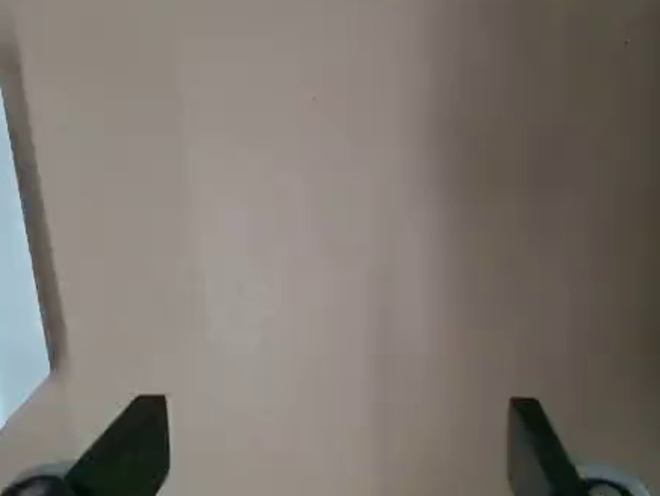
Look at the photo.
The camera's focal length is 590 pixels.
> Not the pixel distance, the real one: how far is the spot at x=46, y=109 from the spot at x=198, y=21?
6.8 in
> For this image, is the spot at x=198, y=21 less than 30 in away from the camera?
yes
> What is the Euclidean distance between the spot at x=151, y=344 and the spot at x=120, y=55?
11.4 in
> What is the true 3D distance from the spot at x=632, y=419 to the spot at x=450, y=153?
13.5 in
> Find the depth of the spot at x=46, y=109.
22.8 in
> Is the spot at x=120, y=55 less than 53 in from the camera?
yes
